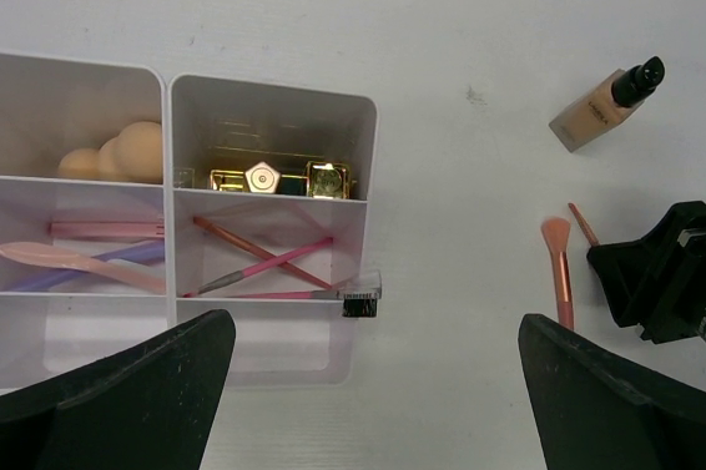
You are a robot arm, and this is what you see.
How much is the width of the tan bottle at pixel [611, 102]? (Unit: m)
I'd estimate 0.030 meters.
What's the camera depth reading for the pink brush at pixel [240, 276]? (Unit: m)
About 0.322 meters.
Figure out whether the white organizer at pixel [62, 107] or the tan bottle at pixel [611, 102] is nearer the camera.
The nearer one is the white organizer.
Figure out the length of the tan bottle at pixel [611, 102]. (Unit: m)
0.096 meters end to end.
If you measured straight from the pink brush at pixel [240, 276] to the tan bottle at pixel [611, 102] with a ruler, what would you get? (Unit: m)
About 0.285 meters.
